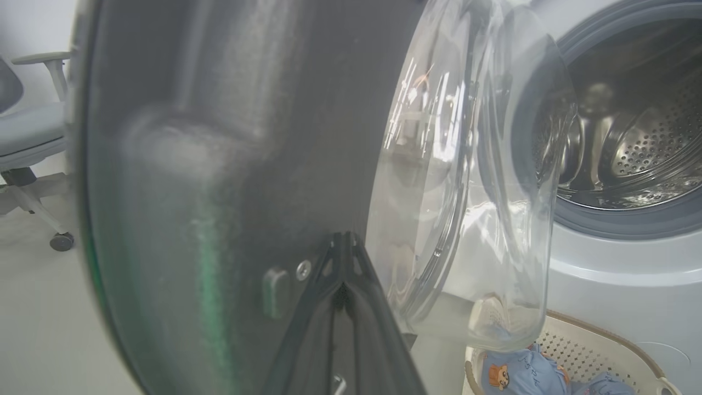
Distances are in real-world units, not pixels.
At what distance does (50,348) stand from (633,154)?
1437mm

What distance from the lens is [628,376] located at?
41.3 cm

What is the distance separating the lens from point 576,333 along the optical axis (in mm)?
468

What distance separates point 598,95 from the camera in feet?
1.774

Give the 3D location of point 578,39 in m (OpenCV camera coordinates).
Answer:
(0.283, -0.188, 0.323)

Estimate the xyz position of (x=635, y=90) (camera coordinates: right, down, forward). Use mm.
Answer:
(558, -197, 502)

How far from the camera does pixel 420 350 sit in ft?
1.842

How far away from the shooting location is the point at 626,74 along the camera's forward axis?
49.1 cm

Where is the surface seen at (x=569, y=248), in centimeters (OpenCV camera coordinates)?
(37.2, 9.8, 45.3)

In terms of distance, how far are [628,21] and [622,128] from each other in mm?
363

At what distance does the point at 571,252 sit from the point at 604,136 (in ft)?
1.006

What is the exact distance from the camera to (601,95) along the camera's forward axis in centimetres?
53.7

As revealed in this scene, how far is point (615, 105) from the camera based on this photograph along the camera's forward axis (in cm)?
53.6

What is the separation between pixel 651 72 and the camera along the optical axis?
0.470m

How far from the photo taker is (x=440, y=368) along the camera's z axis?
0.531 metres
